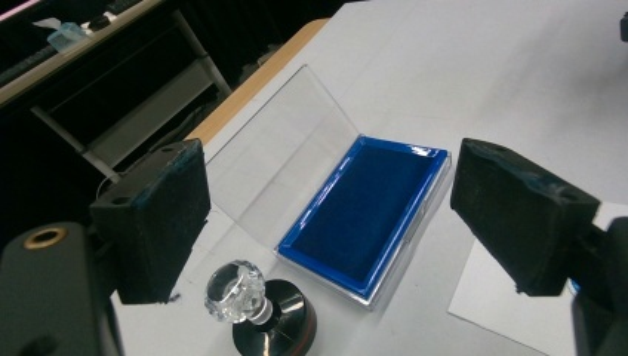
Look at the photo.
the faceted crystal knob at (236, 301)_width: 3.2 centimeters
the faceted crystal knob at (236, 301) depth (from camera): 17.0 centimeters
